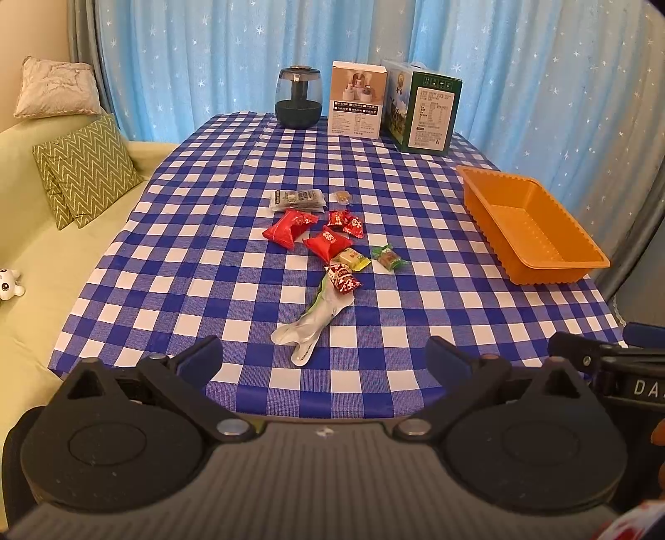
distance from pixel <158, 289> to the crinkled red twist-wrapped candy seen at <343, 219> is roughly 27 centimeters
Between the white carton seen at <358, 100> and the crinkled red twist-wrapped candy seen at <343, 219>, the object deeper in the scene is the white carton.
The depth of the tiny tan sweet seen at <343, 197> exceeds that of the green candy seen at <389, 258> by 11 centimeters.
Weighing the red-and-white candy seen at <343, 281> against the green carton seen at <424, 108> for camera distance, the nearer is the red-and-white candy.
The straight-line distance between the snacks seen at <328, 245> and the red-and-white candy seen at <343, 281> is 5 centimeters.
